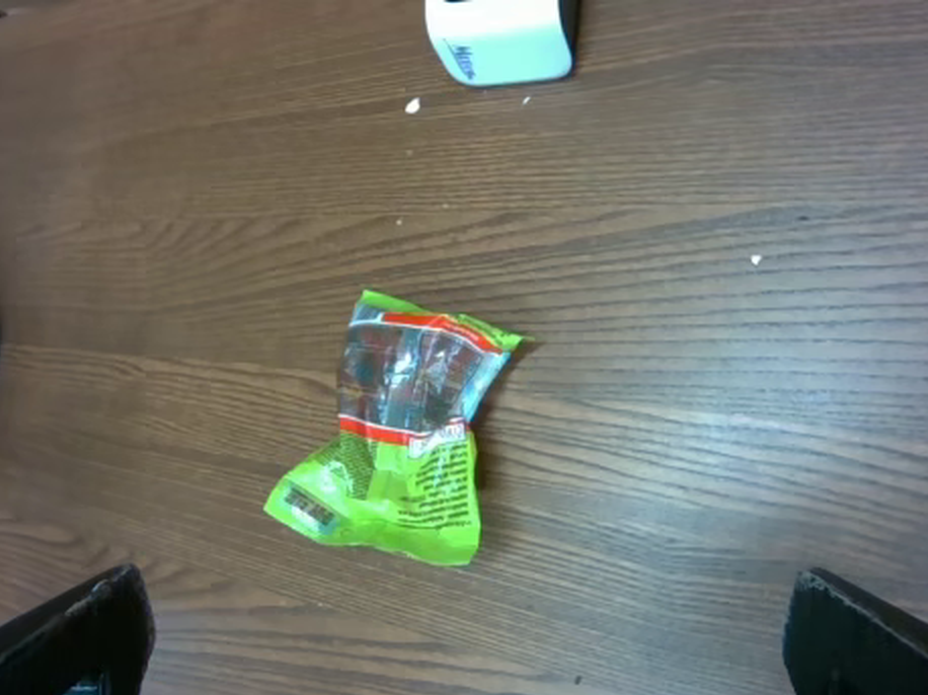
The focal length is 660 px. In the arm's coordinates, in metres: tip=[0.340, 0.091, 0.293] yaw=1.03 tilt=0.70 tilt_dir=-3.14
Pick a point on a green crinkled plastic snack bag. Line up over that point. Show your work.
Green crinkled plastic snack bag: pixel (377, 493)
Spot straight below the gripper: (682, 500)
Gap right in the picture: about -0.174 m
Gap up in the picture: about 0.002 m
Picture right, in the arm's axes = (cos(yaw), sin(yaw)) = (cos(1.03), sin(1.03)) = (0.515, 0.857)
Picture up, in the arm's axes = (-sin(yaw), cos(yaw)) = (-0.857, 0.515)
Move = gap right * picture right + gap up * picture up = -0.174 * (0.515, 0.857) + 0.002 * (-0.857, 0.515) = (-0.091, -0.148) m
Target = tip + move = (0.340, 0.091) + (-0.091, -0.148) = (0.249, -0.057) m
Length of the move = sqrt((-0.091)^2 + (-0.148)^2) = 0.174 m
Already lined up (within 0.02 m)? 0.174 >= 0.02, so no
